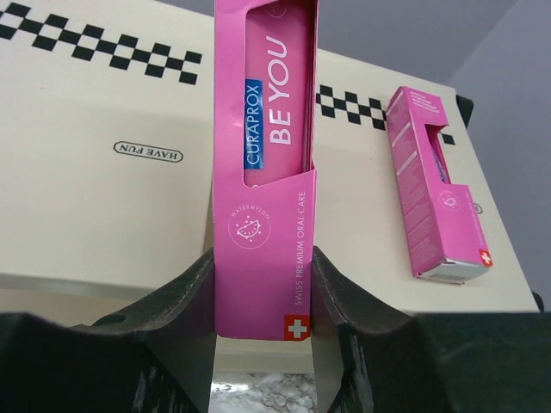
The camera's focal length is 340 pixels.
Input: Range to the spot at (151, 89)? Report lengths in cm. Number only.
Output: 23.6
Input: Estimate how far from the lens the shelf at (103, 206) is. Report lengths in cm. Number only.
Output: 18.5
Input: Is the spot at (269, 245) at a shallower depth than the spot at (360, 125)? True or false?
Output: true
Input: Find the distance between the pink carton at (266, 155) and the camera. Report lengths in cm. Number only.
Output: 14.2
